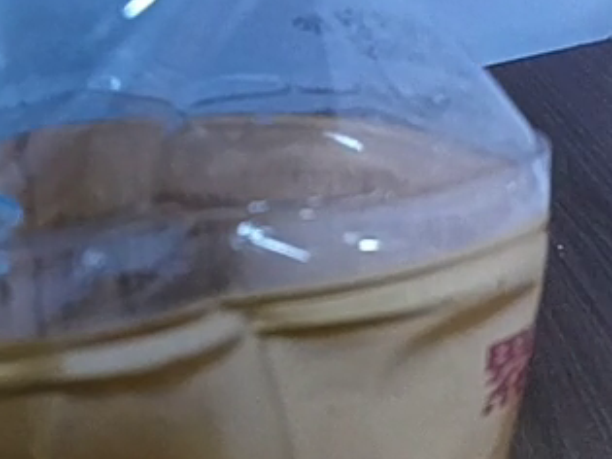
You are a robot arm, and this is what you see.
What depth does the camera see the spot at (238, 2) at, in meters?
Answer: Depth: 0.056 meters.
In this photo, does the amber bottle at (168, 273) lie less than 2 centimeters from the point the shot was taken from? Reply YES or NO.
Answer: NO
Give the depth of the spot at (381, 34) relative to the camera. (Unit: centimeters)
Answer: Close to 6.1 centimeters.
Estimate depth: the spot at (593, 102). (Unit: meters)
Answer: The depth is 0.640 meters.
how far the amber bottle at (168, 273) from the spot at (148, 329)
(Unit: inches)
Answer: I'd say 0.2 inches.
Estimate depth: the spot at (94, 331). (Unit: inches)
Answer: Roughly 1.9 inches from the viewpoint.
